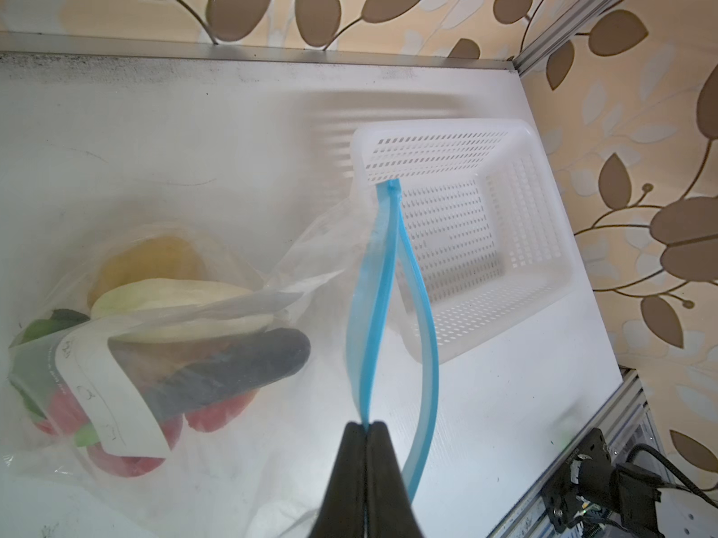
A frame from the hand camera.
> What's the camera depth reading for the spot at x=47, y=374?
196 mm
> Check whether the distance from the camera to the spot at x=136, y=162 exceeds 100 mm. (Y/N)
Y
> Estimate the camera's range to the spot at x=611, y=491.
457 mm
> At what distance from the camera does the spot at x=561, y=120 appear?
686 mm
> Tell me how far into the scene the spot at x=672, y=407 sits, measured from the camera.
642 mm
> Straight-line distance, the spot at x=707, y=509 to the spot at x=672, y=407?
407 mm
> depth of the spot at x=344, y=75
465 mm
